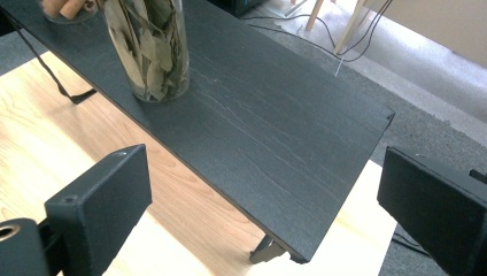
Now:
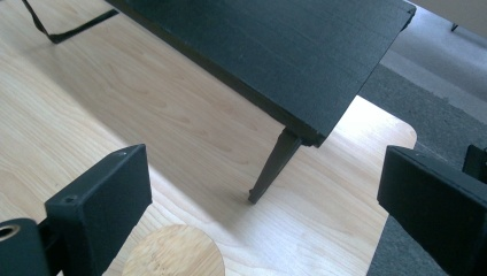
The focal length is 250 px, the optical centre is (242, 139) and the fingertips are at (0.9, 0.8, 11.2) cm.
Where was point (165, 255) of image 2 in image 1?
out of view
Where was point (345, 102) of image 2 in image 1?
[327, 225]
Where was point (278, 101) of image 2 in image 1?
[266, 223]
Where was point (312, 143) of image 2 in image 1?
[298, 261]
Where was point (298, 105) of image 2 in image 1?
[283, 227]
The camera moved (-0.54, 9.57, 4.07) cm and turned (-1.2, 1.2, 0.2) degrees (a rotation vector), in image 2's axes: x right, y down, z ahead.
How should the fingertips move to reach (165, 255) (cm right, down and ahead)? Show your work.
Match in image 1: out of view, so can't triangulate
Estimated depth: about 17.2 cm
Right of the camera = (x - centre x) * depth / focal length = (165 - 242) * 17.2 / 250 = -5.3 cm
Down from the camera = (y - centre y) * depth / focal length = (255 - 139) * 17.2 / 250 = 8.0 cm
From the fingertips = (right, down, depth) - fingertips = (-5.3, 8.0, 17.2) - (0.9, 0.8, 11.2) = (-6.2, 7.2, 6.0) cm
Between the fingers? no
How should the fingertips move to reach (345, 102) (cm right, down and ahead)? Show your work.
Match in image 1: (327, 225)
Lens distortion: small
Corrected for the turn = (327, 225) rotated by (1.2, -1.2, -0.2) degrees = (321, 218)
Parallax in y = 218 - 102 = 116 px
Pixels from centre = 218 - 139 = 79 px
Depth = (focal length * move down - pixels from centre * move ahead) / parallax = (250 * 9.57 - 79 * 4.07) / 116 = (2392.5 - 321.53) / 116 = 2070.97 / 116 = 17.9 cm
Right of the camera = (x - centre x) * depth / focal length = (345 - 242) * 17.9 / 250 = 7.4 cm
Down from the camera = (y - centre y) * depth / focal length = (102 - 139) * 17.9 / 250 = -2.6 cm
From the fingertips = (right, down, depth) - fingertips = (7.4, -2.6, 17.9) - (0.9, 0.8, 11.2) = (6.5, -3.4, 6.7) cm
Between the fingers? no
